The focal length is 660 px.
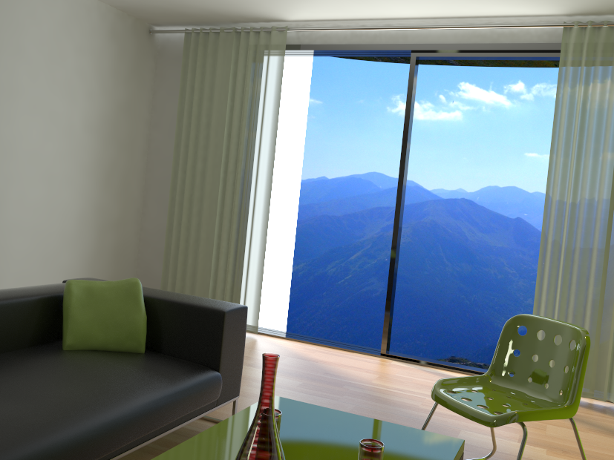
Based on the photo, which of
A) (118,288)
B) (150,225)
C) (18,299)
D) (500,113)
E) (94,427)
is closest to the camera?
(94,427)

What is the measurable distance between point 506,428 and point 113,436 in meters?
2.36

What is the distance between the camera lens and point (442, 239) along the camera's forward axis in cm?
1119

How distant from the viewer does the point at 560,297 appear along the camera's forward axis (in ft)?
15.1

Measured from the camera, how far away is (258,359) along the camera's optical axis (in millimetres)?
4780

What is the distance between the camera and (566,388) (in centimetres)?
279

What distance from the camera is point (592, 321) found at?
4537mm

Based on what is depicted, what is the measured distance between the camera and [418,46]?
5.12 m

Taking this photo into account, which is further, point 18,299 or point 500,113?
point 500,113

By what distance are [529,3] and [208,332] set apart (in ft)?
10.0

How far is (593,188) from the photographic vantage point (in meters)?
4.56

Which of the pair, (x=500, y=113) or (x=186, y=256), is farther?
(x=500, y=113)

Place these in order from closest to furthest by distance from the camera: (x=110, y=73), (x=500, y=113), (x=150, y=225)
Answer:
(x=110, y=73), (x=150, y=225), (x=500, y=113)

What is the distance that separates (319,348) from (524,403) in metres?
2.62

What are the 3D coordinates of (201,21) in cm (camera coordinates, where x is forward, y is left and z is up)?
(565, 92, 181)

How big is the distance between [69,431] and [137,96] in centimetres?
420

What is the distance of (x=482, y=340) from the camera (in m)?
11.0

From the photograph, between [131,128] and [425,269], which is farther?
[425,269]

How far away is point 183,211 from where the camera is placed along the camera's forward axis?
5774mm

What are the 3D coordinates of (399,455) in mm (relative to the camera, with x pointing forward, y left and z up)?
(2268, -312, -767)

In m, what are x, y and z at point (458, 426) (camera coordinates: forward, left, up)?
(3.74, -0.85, -1.10)

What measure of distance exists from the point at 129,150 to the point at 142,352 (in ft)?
10.2

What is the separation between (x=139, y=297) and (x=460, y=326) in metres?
8.71
